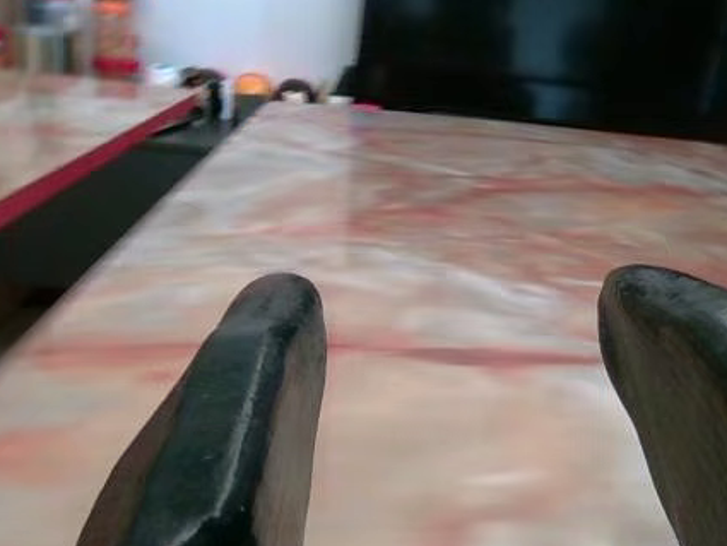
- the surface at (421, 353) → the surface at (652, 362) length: 27.6 cm
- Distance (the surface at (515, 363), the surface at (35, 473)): 22.1 cm
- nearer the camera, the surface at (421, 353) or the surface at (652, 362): the surface at (652, 362)
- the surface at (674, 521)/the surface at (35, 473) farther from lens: the surface at (35, 473)
